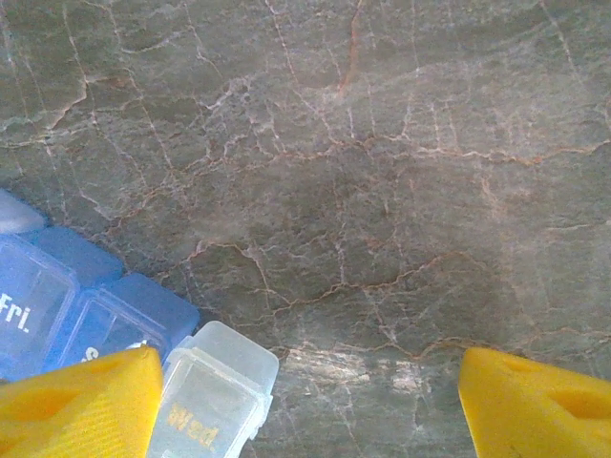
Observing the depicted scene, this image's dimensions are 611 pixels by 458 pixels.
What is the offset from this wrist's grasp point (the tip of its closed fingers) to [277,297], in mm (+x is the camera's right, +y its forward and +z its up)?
(-10, 20, 14)

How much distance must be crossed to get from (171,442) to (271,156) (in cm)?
8.3

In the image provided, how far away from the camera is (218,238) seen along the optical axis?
0.113m

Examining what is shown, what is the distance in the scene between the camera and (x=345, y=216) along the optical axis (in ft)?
0.350

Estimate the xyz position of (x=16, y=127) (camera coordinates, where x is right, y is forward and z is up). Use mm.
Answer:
(-92, 116, 31)

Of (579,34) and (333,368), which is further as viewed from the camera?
(333,368)

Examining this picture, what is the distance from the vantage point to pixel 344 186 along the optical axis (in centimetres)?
10.5

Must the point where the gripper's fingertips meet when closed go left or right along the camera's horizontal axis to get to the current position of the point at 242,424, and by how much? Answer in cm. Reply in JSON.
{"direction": "left", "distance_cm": 1.8}

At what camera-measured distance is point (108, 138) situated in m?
0.113

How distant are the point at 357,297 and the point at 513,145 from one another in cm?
5.9

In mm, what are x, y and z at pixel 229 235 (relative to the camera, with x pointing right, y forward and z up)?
(-24, 112, -3)

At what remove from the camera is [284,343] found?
0.116 meters

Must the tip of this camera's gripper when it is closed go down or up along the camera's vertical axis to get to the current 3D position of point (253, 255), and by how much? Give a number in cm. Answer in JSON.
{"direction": "up", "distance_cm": 2.6}

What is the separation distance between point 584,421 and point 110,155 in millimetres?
130

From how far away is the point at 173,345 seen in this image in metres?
0.098

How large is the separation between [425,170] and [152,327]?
0.276ft

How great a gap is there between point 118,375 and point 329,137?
0.076 metres

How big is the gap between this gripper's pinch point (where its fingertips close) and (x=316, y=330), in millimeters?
21

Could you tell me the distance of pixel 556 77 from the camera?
9.4 centimetres

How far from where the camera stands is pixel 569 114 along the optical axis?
0.095 meters

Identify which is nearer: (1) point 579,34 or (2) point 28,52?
(1) point 579,34

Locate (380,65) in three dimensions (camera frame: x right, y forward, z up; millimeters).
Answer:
(19, 99, 43)

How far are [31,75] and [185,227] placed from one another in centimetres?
6.6

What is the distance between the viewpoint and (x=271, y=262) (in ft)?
0.367
